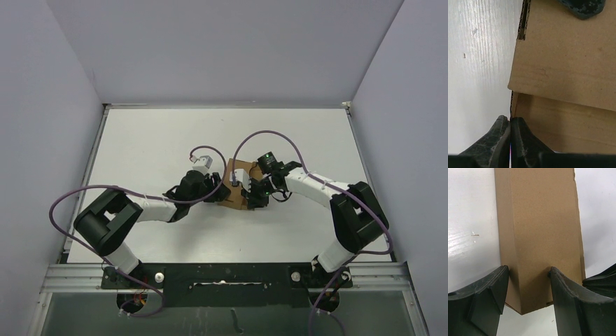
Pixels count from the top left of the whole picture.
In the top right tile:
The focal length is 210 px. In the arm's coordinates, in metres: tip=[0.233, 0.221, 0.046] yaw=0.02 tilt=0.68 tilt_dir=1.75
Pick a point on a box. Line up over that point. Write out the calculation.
Box: at (599, 64)
Going straight down, the gripper lands at: (516, 107)
Offset right in the image ≈ 0.055 m
Offset up in the image ≈ 0.041 m
Image right, in the arm's axes = (cos(yaw), sin(yaw)) = (cos(0.02), sin(0.02)) = (1.000, 0.020)
Image up, in the arm's axes = (-sin(yaw), cos(yaw)) = (-0.020, 1.000)
Move = offset right × image right + offset up × image up = 0.055 × (1.000, 0.020) + 0.041 × (-0.020, 1.000) = (0.054, 0.042) m
Target = tip + move = (0.233, 0.221) + (0.054, 0.042) = (0.287, 0.263) m
Length of the move = √(0.054² + 0.042²) = 0.068 m
Lined up before moving (within 0.02 m)? 0.068 ≥ 0.02, so no
